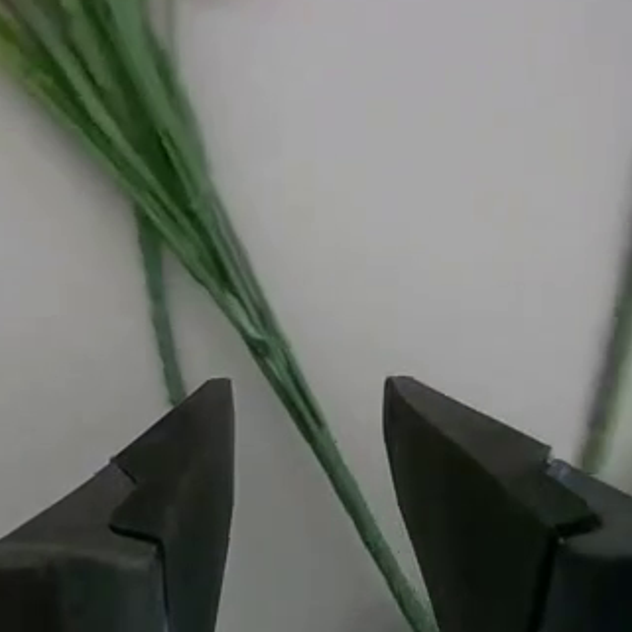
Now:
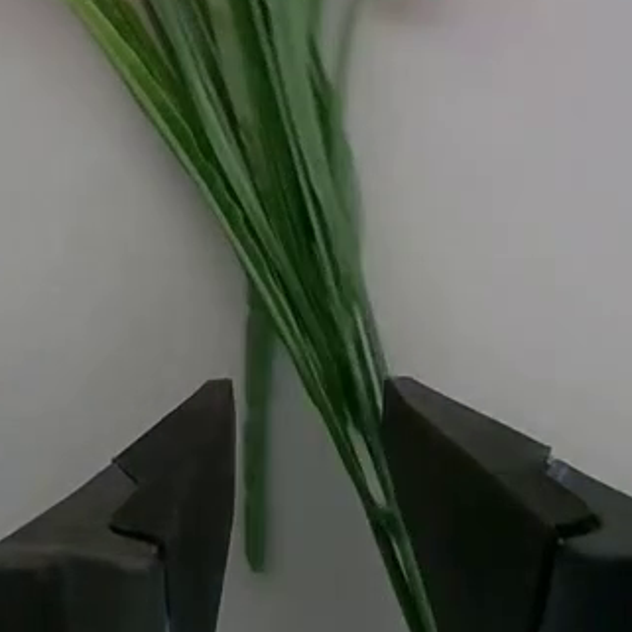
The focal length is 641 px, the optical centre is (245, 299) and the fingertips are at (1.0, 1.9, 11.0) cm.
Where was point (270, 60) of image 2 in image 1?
[118, 43]
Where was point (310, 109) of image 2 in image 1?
[157, 76]
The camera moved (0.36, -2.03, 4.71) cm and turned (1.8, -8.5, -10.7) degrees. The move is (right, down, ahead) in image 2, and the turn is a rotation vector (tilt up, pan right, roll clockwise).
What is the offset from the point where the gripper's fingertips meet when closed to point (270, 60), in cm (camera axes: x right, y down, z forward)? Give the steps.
Match in image 1: (118, 43)
Lens distortion: small
Without the rotation = (118, 43) rotated by (-1.8, 8.5, 10.7) degrees = (261, 59)
Shift in x = 261 - 270 = -9 px, too small to triangulate
Estimated depth: about 13.8 cm
Right of the camera = (x - centre x) * depth / focal length = (270 - 245) * 13.8 / 641 = 0.5 cm
Down from the camera = (y - centre y) * depth / focal length = (60 - 299) * 13.8 / 641 = -5.1 cm
From the fingertips = (right, down, depth) - fingertips = (0.5, -5.1, 13.8) - (1.0, 1.9, 11.0) = (-0.5, -7.0, 2.8) cm
Is that point where the fingertips would close? no
